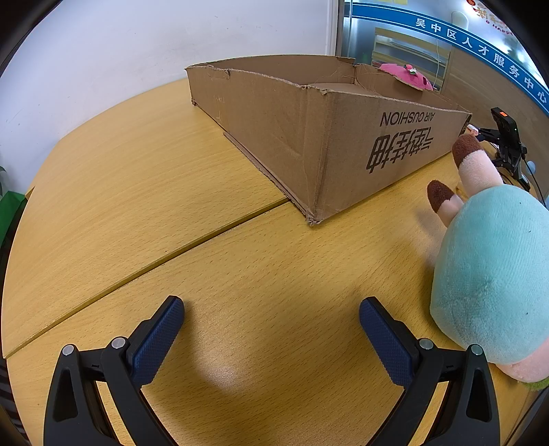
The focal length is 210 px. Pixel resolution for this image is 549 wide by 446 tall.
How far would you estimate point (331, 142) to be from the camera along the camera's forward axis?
85 mm

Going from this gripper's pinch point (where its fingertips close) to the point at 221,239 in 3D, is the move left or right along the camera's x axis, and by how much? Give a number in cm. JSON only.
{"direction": "left", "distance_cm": 3.2}

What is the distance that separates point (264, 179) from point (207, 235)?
6.8cm

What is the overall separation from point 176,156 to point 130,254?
12.3 centimetres

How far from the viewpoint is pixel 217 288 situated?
11.4 cm

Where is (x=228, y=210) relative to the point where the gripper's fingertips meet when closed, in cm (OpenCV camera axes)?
(-3.1, -5.4, 1.8)

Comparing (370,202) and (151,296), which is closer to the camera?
(151,296)

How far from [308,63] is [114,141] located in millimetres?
394

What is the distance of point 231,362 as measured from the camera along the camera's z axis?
0.293 feet

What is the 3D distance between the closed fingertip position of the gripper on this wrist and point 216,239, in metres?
0.048

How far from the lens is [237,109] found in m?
0.154

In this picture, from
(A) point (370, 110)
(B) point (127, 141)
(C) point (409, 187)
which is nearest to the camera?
(A) point (370, 110)

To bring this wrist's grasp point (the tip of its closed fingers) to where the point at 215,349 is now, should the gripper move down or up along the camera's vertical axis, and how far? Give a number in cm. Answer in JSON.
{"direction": "down", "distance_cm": 2.2}

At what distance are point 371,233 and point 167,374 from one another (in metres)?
0.154

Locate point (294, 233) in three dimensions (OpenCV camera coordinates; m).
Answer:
(0.015, -0.002, 0.136)

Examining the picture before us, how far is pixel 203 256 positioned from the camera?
126 millimetres

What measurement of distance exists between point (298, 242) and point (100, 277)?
0.144m

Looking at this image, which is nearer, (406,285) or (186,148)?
(406,285)

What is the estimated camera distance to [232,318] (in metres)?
0.104

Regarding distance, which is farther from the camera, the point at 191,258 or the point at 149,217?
the point at 149,217

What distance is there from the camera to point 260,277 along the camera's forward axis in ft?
0.386

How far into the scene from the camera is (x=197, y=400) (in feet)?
0.249

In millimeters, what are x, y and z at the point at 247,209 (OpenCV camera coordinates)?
(-17, -20, 149)

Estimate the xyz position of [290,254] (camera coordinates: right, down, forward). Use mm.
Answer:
(11, 11, 127)

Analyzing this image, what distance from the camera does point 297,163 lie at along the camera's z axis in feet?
0.379

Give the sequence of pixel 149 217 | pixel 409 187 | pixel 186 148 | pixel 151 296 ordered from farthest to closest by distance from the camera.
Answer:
pixel 186 148
pixel 409 187
pixel 149 217
pixel 151 296

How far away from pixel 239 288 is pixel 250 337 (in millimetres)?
28
